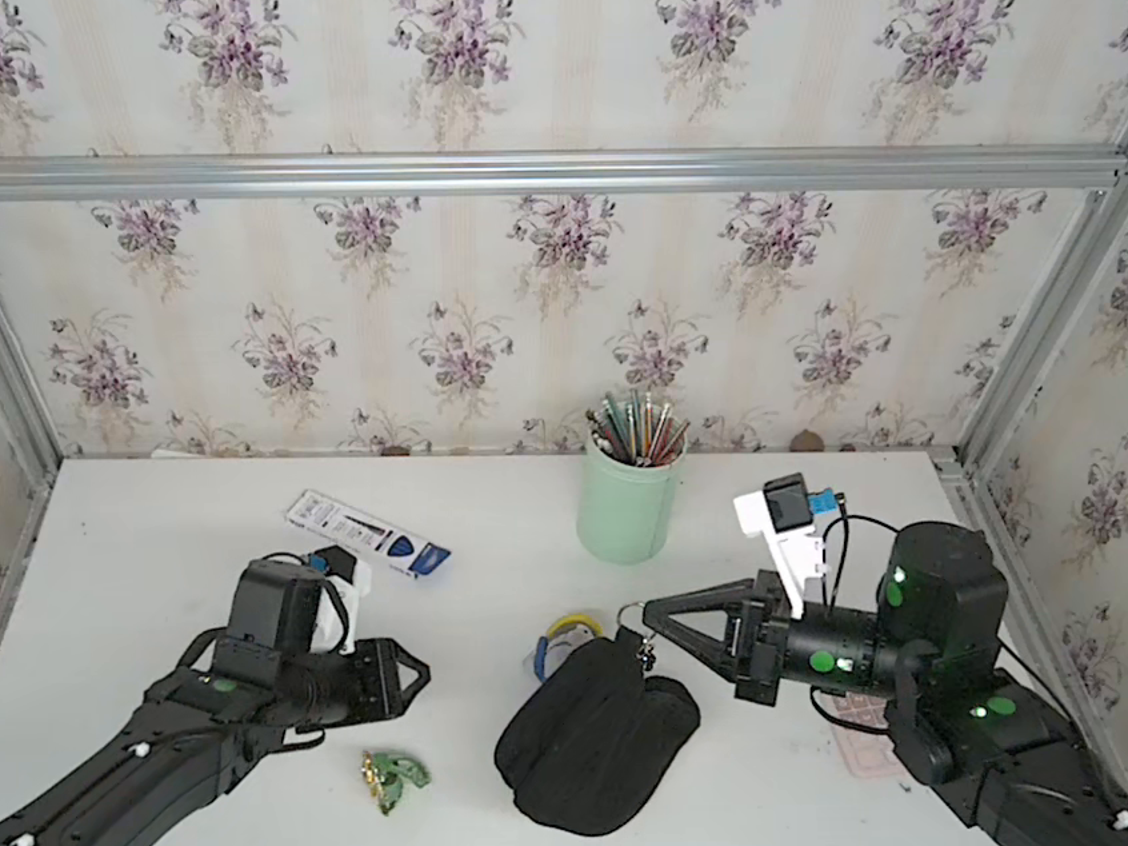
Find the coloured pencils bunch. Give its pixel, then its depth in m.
(643, 434), 1.071 m
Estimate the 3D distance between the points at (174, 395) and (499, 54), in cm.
56.4
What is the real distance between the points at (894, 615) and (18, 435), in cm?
103.3
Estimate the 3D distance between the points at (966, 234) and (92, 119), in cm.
91.5
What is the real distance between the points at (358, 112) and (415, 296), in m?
0.216
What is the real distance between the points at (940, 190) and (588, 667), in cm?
66.8
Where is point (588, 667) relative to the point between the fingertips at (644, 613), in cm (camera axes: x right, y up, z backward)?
-3.7, -4.4, -3.6
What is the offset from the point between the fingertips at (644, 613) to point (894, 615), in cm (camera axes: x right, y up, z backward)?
14.0, 0.5, 9.8
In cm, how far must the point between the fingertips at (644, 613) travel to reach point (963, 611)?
21.6
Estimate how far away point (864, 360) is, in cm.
118.3
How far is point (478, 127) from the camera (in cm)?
97.1
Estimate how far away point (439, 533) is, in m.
1.137
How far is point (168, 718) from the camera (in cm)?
60.6
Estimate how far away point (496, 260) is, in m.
1.080
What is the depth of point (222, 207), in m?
1.031
